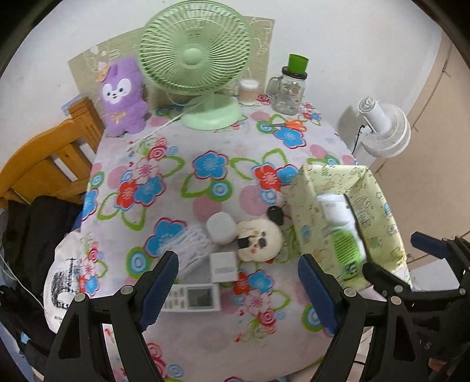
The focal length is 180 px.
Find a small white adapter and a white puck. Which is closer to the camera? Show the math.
Small white adapter: pixel (224, 266), depth: about 25.6 cm
White puck: pixel (220, 228), depth: about 28.9 cm
Depths: 25.6 < 28.9
Answer: small white adapter
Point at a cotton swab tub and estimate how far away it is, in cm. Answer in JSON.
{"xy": [248, 91], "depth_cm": 44.8}
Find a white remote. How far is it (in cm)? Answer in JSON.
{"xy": [191, 297], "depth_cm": 23.6}
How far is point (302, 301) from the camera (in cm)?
25.3
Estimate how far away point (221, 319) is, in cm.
23.7
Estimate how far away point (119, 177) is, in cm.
35.2
